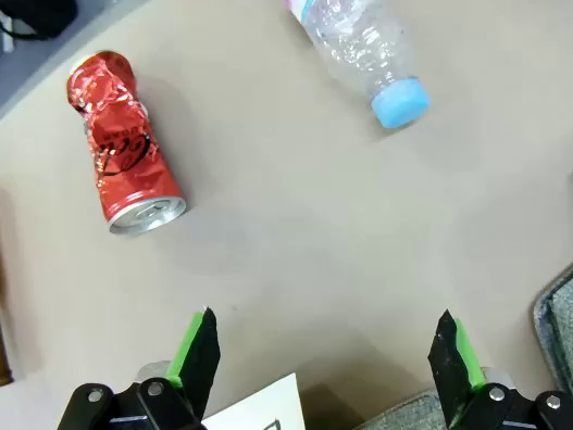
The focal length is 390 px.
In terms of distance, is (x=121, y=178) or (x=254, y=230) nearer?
(x=121, y=178)

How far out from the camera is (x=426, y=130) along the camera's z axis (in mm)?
238

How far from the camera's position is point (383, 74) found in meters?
0.23

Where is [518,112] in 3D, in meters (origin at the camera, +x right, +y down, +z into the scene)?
(0.155, -0.071, 0.227)

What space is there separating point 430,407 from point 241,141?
20.1cm

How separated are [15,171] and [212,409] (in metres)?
0.27

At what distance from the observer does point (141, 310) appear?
0.26 m

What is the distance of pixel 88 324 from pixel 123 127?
14.9 centimetres

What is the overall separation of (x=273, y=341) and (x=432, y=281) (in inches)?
4.15

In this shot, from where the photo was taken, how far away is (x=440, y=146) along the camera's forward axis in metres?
0.23

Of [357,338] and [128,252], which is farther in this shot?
[128,252]

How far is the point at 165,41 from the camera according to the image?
282 millimetres

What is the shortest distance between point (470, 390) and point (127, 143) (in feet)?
0.73

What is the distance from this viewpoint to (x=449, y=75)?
23.9 centimetres

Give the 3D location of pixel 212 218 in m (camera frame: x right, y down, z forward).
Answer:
(-0.049, 0.002, 0.256)

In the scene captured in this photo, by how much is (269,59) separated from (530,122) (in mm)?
185

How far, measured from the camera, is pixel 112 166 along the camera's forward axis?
22.4cm

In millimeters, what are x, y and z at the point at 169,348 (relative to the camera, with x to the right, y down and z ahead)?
(-81, 90, 251)

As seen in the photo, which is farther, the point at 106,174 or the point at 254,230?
the point at 254,230

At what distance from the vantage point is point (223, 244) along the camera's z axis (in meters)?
0.25

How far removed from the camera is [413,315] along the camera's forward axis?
22.6 cm
